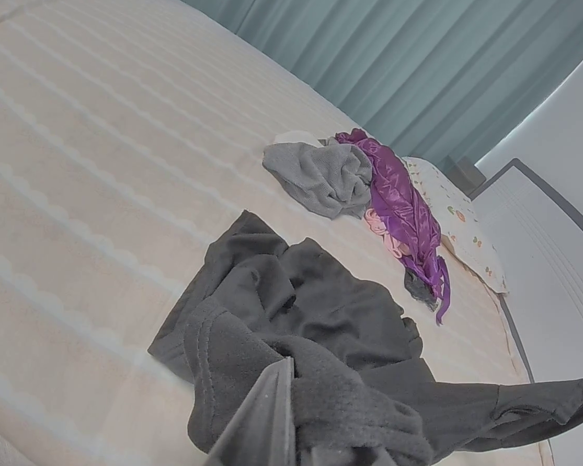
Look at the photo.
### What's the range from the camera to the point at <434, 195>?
Roughly 94.3 centimeters.

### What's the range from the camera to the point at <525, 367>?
Roughly 61.1 centimeters.

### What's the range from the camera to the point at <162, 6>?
Roughly 85.2 centimeters.

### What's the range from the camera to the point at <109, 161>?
Roughly 29.0 centimeters.

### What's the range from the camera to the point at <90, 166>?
Roughly 27.0 centimeters.

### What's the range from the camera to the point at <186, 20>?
Roughly 87.9 centimeters.

